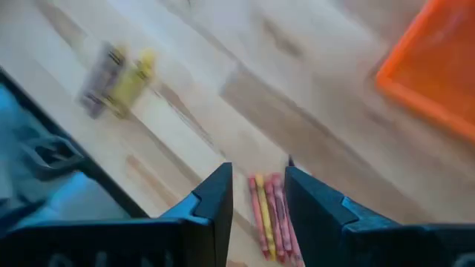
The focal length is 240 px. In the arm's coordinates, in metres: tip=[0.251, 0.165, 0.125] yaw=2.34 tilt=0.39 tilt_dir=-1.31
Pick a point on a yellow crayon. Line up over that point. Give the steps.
Yellow crayon: pixel (260, 179)
Spot straight below the gripper: (300, 129)
Offset right in the image ~ -0.039 m
Offset up in the image ~ -0.054 m
Image right, in the arm's axes = (cos(yaw), sin(yaw)) = (cos(2.34), sin(2.34)) = (-0.696, 0.718)
Image up, in the arm's axes = (-sin(yaw), cos(yaw)) = (-0.718, -0.696)
Move = offset right * image right + offset up * image up = -0.039 * (-0.696, 0.718) + (-0.054) * (-0.718, -0.696) = (0.066, 0.010) m
Target = tip + move = (0.251, 0.165) + (0.066, 0.010) = (0.317, 0.175) m
Distance to move = sqrt(0.066**2 + 0.010**2) = 0.067 m
Lined up before the move (within 0.02 m)? 0.067 >= 0.02, so no
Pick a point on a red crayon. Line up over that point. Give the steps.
Red crayon: pixel (256, 207)
Spot straight below the gripper: (300, 129)
Offset right in the image ~ -0.041 m
Offset up in the image ~ -0.084 m
Image right, in the arm's axes = (cos(yaw), sin(yaw)) = (cos(2.34), sin(2.34)) = (-0.696, 0.718)
Image up, in the arm's axes = (-sin(yaw), cos(yaw)) = (-0.718, -0.696)
Move = offset right * image right + offset up * image up = -0.041 * (-0.696, 0.718) + (-0.084) * (-0.718, -0.696) = (0.089, 0.029) m
Target = tip + move = (0.251, 0.165) + (0.089, 0.029) = (0.340, 0.194) m
Distance to move = sqrt(0.089**2 + 0.029**2) = 0.094 m
Lined up before the move (within 0.02 m)? 0.094 >= 0.02, so no
